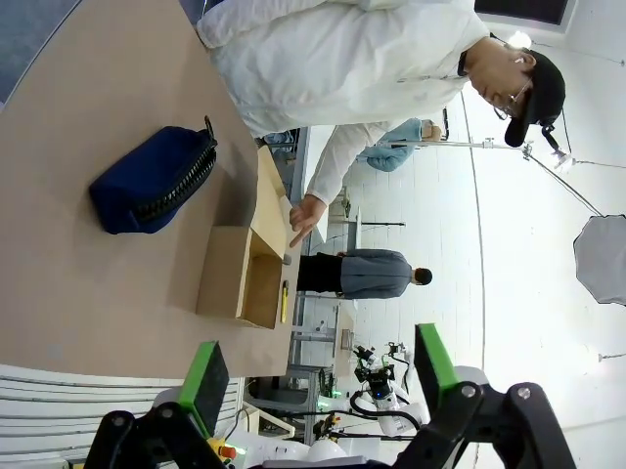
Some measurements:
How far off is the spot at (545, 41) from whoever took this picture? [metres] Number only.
4.542

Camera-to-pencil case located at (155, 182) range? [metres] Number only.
0.405

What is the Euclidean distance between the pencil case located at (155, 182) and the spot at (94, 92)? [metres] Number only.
0.146

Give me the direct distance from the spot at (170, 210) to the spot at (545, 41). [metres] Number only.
6.790

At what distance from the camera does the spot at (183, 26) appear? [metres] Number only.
0.518

